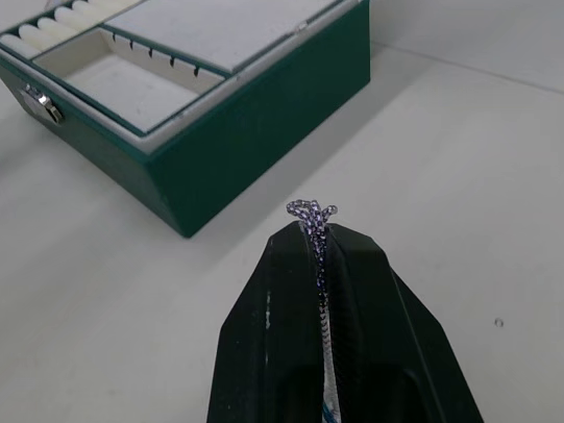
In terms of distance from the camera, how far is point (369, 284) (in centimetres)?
7.1

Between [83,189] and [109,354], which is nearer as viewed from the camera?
[109,354]

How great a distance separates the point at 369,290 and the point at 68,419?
0.156 metres

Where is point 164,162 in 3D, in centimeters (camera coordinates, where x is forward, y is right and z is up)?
(18.3, -5.3, 2.2)

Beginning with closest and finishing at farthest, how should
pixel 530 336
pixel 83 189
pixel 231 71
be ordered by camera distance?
pixel 530 336 → pixel 231 71 → pixel 83 189

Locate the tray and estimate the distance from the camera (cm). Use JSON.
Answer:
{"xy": [174, 40], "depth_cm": 25.2}

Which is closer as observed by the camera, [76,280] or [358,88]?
[76,280]

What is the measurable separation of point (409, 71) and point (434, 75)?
0.055ft

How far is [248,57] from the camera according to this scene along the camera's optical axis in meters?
0.203

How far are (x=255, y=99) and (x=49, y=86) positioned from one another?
0.431 feet

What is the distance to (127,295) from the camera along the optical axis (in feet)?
0.642

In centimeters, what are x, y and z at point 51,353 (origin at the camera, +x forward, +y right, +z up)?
(18.5, -10.4, -6.4)

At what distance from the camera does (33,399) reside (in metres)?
0.174

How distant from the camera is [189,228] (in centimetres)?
21.0

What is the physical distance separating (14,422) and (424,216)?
0.653 feet

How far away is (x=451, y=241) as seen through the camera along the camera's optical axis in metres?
0.182

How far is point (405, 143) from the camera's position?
0.747ft

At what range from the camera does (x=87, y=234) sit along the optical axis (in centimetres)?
22.3
